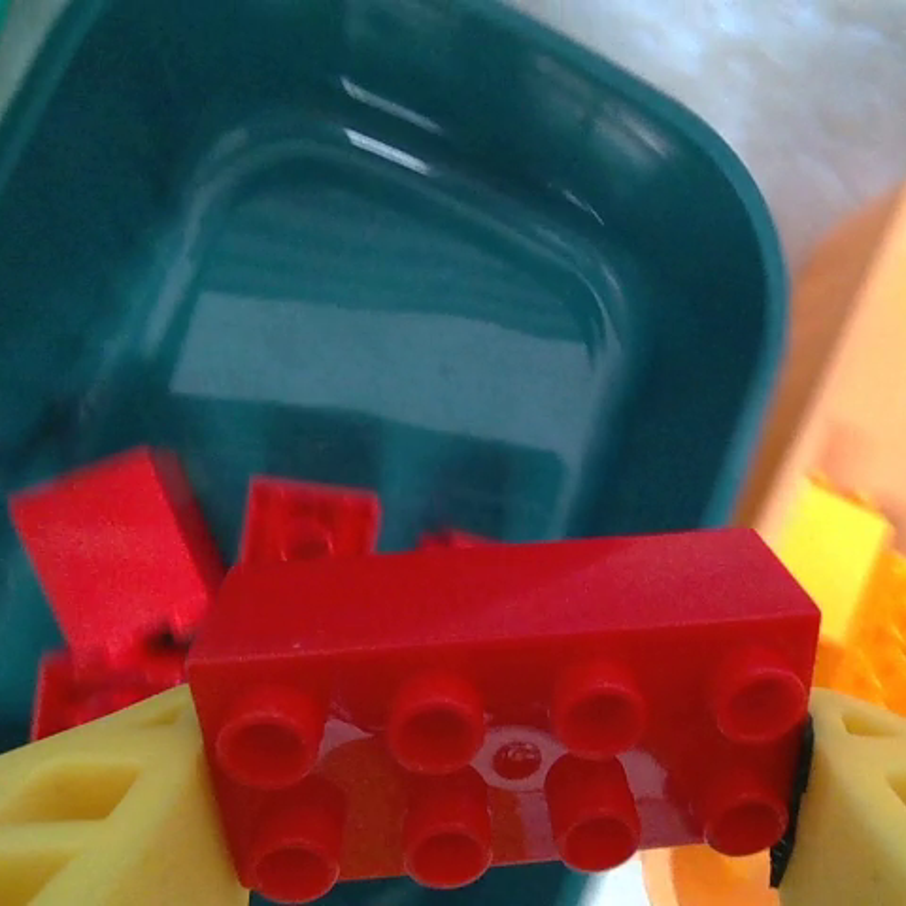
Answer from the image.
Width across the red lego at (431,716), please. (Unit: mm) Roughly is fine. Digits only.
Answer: 36
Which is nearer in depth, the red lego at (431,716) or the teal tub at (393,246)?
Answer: red lego
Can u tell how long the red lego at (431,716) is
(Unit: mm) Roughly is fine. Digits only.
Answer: 59
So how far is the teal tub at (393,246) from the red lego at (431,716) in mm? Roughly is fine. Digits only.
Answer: 168
